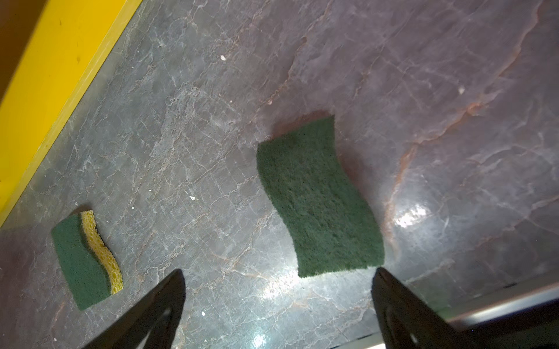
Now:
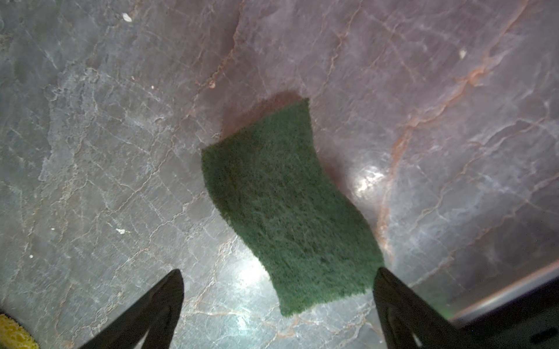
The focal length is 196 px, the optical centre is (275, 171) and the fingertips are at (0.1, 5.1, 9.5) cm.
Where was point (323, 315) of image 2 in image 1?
[333, 293]
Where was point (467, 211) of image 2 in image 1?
[466, 219]
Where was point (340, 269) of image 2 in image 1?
[348, 245]
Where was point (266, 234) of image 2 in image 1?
[294, 208]
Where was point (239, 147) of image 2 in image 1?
[283, 144]
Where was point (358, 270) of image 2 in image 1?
[362, 248]
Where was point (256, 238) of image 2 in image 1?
[286, 209]
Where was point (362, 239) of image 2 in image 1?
[366, 222]
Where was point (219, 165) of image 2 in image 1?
[267, 155]
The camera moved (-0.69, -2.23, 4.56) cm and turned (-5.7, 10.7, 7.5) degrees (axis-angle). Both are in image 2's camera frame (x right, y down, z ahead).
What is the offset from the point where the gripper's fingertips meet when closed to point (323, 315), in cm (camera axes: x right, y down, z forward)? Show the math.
Same point in image 1: (333, 293)
Lens distortion: small
Without the rotation = (333, 293) rotated by (5.7, -10.7, -7.5) degrees = (306, 258)
Disparity in y = 258 - 315 = -57 px
Pixels from centre = 258 - 171 = 87 px
Depth = (focal length * move down - pixels from centre * move ahead) / disparity = (196 * (-2.23) - 87 * 4.56) / (-57) = (-437.08 - 396.72) / (-57) = -833.8 / (-57) = 14.6 cm
Right of the camera: about 3.5 cm
Down from the camera: about 10.0 cm
Offset = (right, down, depth) - fingertips = (3.5, 10.0, 14.6) - (0.1, 5.1, 9.5) = (3.4, 4.9, 5.1) cm
Between the fingers? no
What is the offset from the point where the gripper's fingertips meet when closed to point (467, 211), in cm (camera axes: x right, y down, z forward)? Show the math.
Same point in image 1: (466, 219)
Lens distortion: small
Without the rotation = (466, 219) rotated by (5.7, -10.7, -7.5) degrees = (406, 174)
Disparity in x = 406 - 467 = -61 px
Pixels from centre = 406 - 275 = 131 px
Depth = (focal length * move right - pixels from centre * move ahead) / disparity = (196 * (-0.69) - 131 * 4.56) / (-61) = (-135.24 - 597.36) / (-61) = -732.6 / (-61) = 12.0 cm
Right of the camera: about 11.7 cm
Down from the camera: about 2.3 cm
Offset = (right, down, depth) - fingertips = (11.7, 2.3, 12.0) - (0.1, 5.1, 9.5) = (11.6, -2.8, 2.5) cm
Between the fingers? no
